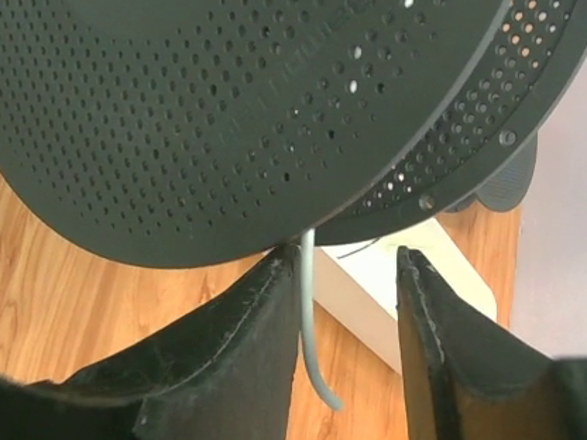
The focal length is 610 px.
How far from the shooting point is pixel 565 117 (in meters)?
0.810

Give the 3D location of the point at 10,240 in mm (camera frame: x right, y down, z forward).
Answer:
(-156, 11, 362)

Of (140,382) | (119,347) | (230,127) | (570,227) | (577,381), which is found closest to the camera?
(577,381)

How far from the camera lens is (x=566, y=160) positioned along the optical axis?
0.796m

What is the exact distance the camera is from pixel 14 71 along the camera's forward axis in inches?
6.86

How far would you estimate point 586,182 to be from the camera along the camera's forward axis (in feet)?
2.524

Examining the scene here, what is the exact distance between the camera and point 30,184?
173 millimetres

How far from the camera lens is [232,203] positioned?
13.3cm

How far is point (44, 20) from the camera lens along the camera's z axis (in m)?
0.165

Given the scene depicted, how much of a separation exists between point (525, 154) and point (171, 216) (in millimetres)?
620

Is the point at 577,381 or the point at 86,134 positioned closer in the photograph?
the point at 577,381

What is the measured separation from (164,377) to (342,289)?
0.402 metres

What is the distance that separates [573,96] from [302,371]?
570 mm

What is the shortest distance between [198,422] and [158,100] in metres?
0.091

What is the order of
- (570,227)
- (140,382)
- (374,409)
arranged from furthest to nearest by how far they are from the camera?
1. (570,227)
2. (374,409)
3. (140,382)

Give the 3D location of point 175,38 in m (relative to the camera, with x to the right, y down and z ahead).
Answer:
(-0.026, -0.041, 0.139)

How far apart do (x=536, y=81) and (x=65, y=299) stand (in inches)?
12.45

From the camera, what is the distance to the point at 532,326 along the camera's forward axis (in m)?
0.774

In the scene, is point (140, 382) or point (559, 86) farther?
point (559, 86)

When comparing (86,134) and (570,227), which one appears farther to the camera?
(570,227)

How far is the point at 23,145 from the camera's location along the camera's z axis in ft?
0.570

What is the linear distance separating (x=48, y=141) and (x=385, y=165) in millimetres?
99

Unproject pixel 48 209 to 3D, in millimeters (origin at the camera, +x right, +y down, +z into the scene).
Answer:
(-64, -3, 169)
